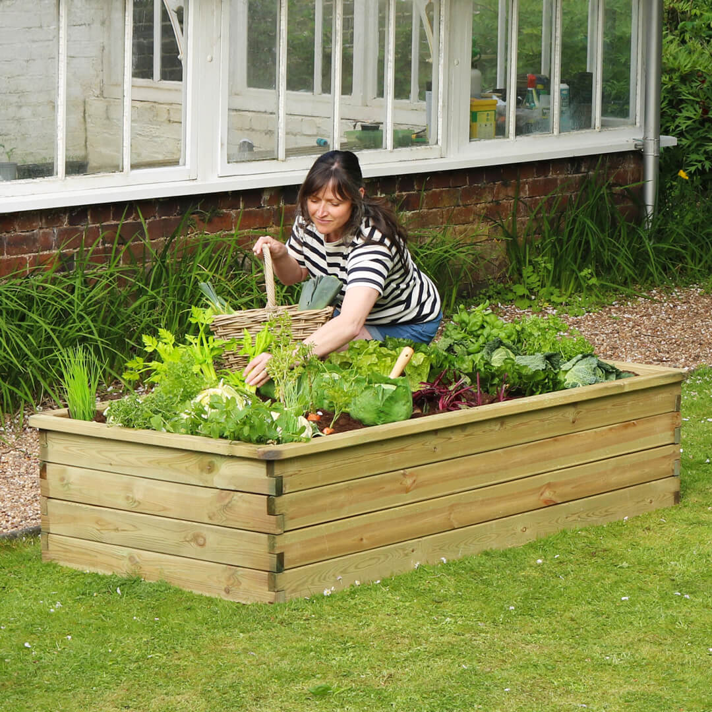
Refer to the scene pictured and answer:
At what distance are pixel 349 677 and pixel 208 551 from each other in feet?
3.20

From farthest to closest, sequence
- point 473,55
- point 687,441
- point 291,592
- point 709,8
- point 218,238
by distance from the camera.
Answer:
point 709,8 → point 473,55 → point 218,238 → point 687,441 → point 291,592

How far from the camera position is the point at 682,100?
716 inches

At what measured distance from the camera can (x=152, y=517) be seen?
6.82 m

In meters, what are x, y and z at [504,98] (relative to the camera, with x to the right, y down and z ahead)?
(1.06, -1.85, 15.11)

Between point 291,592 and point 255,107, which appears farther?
point 255,107

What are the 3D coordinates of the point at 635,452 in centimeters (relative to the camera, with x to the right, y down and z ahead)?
(109, 38, 820)

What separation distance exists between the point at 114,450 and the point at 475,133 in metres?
8.33

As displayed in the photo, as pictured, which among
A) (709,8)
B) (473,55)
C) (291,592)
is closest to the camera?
(291,592)

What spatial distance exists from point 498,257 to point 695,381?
359 cm

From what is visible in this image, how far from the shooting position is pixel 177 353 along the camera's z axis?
24.5 ft

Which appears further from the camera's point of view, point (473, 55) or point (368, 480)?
point (473, 55)

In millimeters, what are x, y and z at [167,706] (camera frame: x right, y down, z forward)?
(-500, 928, 5569)

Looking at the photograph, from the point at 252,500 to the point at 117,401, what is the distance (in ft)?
3.12

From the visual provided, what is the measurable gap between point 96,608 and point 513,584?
1392mm

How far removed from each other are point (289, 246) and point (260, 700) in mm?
3257

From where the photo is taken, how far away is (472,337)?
331 inches

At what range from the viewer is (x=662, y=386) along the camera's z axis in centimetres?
825

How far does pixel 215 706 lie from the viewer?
18.3ft

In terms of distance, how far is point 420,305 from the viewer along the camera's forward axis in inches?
341

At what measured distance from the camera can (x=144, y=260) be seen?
11.8 m

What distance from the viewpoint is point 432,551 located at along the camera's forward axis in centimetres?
724
